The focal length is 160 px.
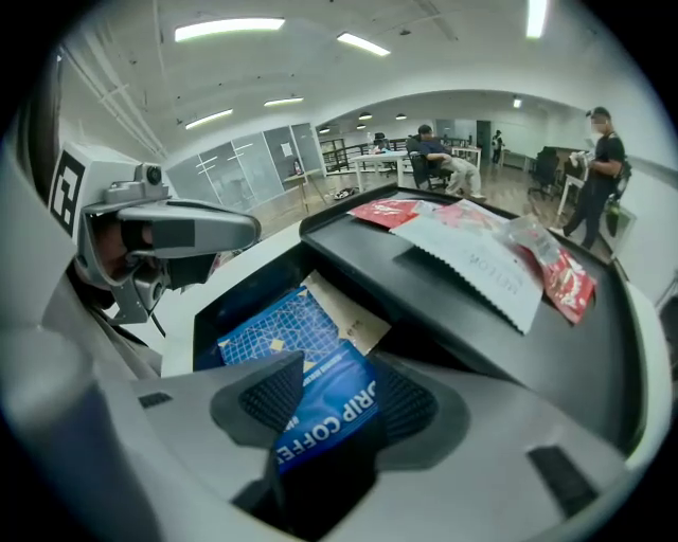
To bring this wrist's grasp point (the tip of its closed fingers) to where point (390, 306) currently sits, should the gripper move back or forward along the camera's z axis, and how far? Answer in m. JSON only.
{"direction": "back", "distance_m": 0.029}

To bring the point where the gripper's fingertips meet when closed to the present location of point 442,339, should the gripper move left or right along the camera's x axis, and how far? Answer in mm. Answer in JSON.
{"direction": "right", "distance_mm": 48}

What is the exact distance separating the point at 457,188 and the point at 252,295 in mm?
2824

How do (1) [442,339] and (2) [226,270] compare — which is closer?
(1) [442,339]

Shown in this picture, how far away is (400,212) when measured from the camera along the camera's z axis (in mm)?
118

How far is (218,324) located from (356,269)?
0.14 meters

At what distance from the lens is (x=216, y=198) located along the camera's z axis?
11.728 ft

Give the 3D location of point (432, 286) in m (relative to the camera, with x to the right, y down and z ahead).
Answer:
(0.043, 0.006, 0.069)

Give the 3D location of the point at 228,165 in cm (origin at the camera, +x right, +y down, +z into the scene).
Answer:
(-320.1, -308.6, 346.6)

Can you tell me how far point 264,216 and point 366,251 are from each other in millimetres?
3977

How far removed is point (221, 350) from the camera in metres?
0.11

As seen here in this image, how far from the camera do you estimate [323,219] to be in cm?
14.5

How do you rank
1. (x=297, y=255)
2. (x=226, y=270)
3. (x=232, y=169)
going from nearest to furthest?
(x=297, y=255) < (x=226, y=270) < (x=232, y=169)

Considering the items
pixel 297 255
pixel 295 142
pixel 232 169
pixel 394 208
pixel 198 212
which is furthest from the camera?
pixel 295 142

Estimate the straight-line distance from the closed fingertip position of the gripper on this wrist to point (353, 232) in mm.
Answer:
89

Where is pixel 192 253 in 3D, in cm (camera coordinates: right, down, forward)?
(-10.2, -1.4, 8.6)

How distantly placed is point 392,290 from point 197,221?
125mm

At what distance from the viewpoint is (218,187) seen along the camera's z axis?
11.548 feet

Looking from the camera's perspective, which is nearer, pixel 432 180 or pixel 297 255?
pixel 297 255

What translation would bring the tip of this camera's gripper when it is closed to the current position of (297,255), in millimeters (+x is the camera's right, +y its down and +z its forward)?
(-34, -70, 41)

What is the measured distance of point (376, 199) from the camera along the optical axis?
6.57 inches

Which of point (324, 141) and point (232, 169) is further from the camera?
point (324, 141)

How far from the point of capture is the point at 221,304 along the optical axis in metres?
0.12

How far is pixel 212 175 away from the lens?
129.76 inches

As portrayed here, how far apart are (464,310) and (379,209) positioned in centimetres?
10.4

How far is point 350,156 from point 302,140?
1704 mm

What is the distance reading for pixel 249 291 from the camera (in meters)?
0.13
